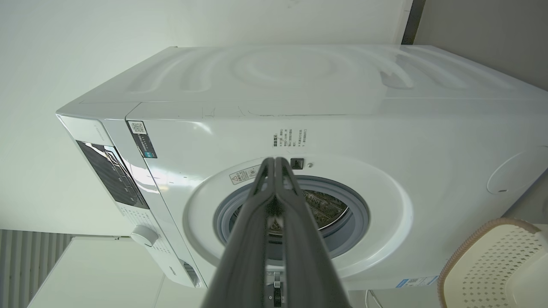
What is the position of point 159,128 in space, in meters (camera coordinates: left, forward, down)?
(0.159, 0.295, -0.031)

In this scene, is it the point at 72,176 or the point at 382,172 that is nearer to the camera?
the point at 382,172

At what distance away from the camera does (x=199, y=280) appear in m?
0.622

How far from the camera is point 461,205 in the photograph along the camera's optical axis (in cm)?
40.2

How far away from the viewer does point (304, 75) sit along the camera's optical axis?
0.423 m

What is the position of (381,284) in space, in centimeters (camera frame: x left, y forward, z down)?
(-32.1, 61.9, 39.8)

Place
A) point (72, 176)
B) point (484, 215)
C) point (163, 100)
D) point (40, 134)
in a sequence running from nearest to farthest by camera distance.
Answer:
1. point (163, 100)
2. point (484, 215)
3. point (40, 134)
4. point (72, 176)

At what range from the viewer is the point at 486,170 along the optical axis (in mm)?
346

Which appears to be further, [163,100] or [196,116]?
[163,100]

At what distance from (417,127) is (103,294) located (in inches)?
62.95

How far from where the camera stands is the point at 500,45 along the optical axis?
1.509 feet

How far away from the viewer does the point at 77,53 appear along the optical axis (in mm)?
769

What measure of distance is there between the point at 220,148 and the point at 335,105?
0.589 ft

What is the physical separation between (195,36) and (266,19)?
10.53 inches

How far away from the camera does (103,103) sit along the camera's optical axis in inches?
12.69

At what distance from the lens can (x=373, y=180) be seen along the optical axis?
384 millimetres

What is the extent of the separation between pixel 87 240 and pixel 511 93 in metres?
2.103

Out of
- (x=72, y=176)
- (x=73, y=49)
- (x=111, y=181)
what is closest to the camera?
(x=111, y=181)

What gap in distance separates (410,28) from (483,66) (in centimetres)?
34.2

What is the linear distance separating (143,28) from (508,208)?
1151mm

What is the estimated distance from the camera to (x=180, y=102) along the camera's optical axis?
1.053 ft

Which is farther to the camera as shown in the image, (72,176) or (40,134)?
(72,176)

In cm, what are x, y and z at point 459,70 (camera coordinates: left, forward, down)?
(-41.4, 45.8, -17.9)
